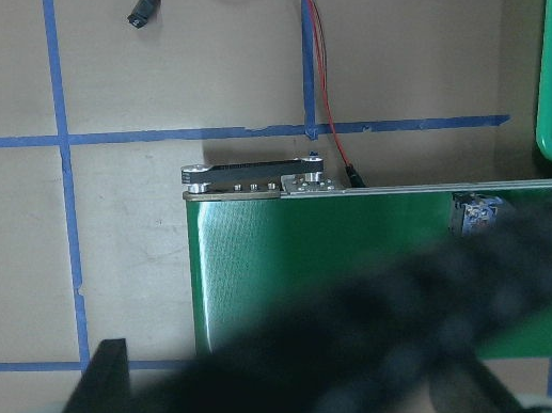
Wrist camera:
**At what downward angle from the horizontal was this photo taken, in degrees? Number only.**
76

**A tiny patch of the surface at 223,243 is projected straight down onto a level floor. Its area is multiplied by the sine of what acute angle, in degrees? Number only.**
89

